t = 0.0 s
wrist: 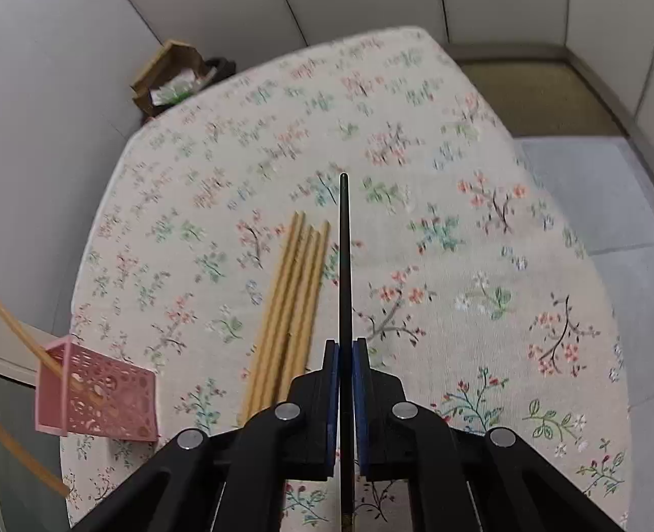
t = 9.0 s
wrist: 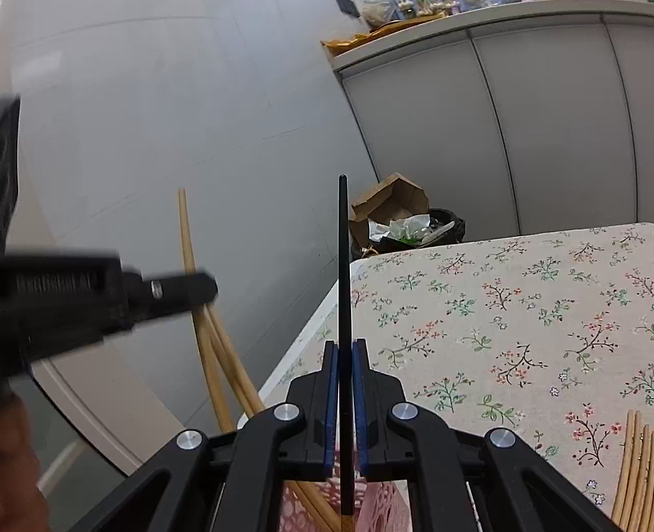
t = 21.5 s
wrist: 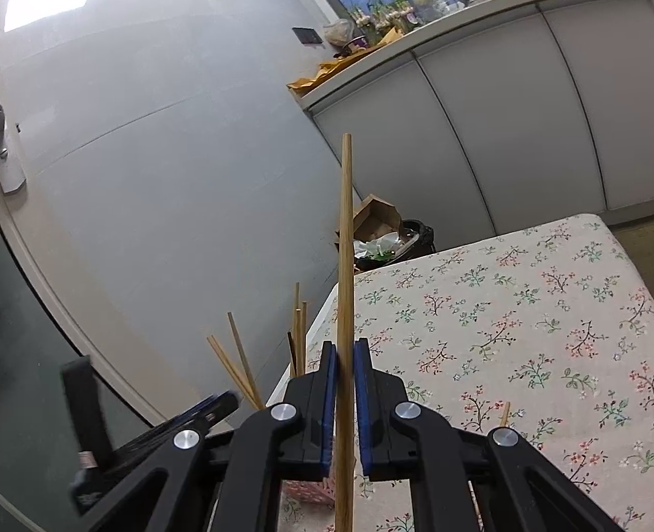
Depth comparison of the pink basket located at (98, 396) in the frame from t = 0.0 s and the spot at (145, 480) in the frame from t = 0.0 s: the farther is the pink basket located at (98, 396) in the frame from t = 0.0 s.
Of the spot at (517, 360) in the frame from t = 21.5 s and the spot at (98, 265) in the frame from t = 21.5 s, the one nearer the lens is the spot at (517, 360) in the frame from t = 21.5 s.
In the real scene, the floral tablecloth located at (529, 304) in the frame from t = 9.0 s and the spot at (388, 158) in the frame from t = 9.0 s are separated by 0.682 m, point to point.
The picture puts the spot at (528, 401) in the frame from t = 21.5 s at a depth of 0.257 m.
